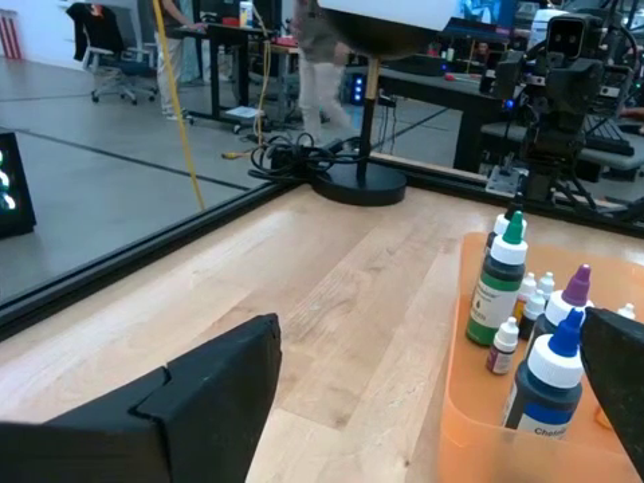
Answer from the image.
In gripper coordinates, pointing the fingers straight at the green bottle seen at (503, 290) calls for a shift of 8.4 cm right and 10.0 cm down.
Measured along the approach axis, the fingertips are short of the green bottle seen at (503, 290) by 22.5 cm.
